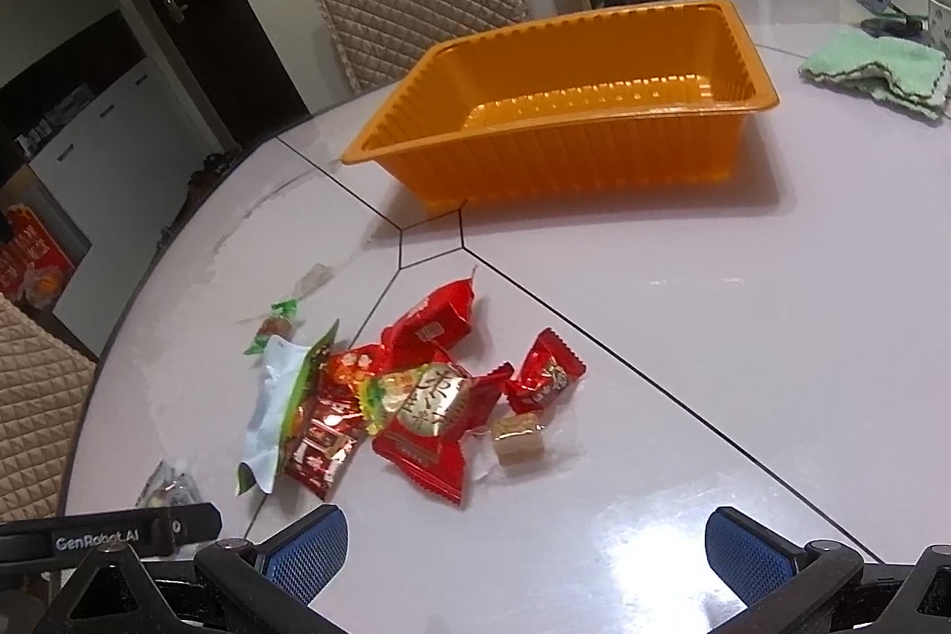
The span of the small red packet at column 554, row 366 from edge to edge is 2 centimetres.
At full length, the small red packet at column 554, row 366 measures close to 4 centimetres.
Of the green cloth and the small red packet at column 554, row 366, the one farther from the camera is the green cloth.
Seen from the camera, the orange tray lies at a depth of 31 centimetres.
